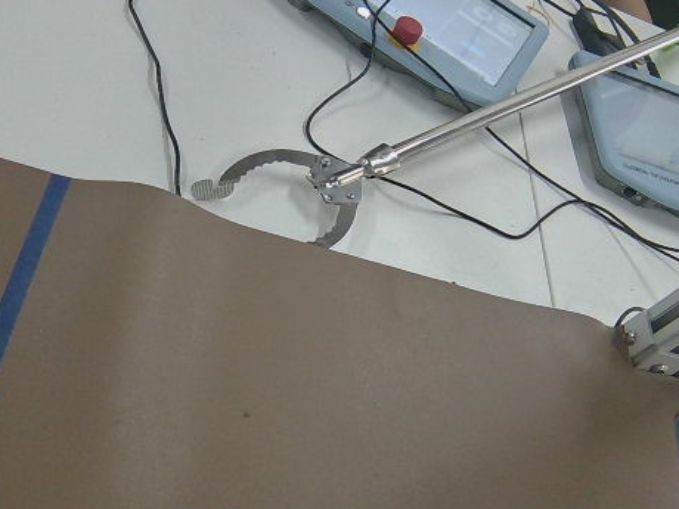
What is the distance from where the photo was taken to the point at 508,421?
389 mm

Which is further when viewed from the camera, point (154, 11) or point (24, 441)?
point (154, 11)

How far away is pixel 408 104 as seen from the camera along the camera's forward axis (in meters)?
0.71

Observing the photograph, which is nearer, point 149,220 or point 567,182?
point 149,220

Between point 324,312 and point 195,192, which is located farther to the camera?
point 195,192

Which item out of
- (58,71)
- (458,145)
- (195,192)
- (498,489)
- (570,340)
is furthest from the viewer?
(458,145)

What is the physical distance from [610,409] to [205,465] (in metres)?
0.25

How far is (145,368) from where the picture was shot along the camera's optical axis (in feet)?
1.08

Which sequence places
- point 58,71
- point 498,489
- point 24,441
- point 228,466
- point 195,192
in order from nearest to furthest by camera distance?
1. point 24,441
2. point 228,466
3. point 498,489
4. point 195,192
5. point 58,71

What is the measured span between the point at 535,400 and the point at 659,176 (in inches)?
17.71

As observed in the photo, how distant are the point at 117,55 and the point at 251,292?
329 millimetres

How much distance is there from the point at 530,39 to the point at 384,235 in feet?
1.22

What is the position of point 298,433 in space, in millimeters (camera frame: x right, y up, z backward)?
(-20, -89, -338)

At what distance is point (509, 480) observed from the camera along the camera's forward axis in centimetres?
36.6

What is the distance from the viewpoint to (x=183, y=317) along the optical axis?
0.35 metres

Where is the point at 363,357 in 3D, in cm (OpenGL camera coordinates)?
(1.3, -5.7, -37.9)

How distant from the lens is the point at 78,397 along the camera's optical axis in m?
0.31

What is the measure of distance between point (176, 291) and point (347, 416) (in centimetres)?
11.1

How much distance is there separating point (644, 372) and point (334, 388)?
22.1 cm

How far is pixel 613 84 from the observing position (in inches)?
32.98

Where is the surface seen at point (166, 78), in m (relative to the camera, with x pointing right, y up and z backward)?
(-0.152, 0.154, -0.604)

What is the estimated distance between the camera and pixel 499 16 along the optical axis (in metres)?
0.82

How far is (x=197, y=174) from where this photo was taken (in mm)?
553
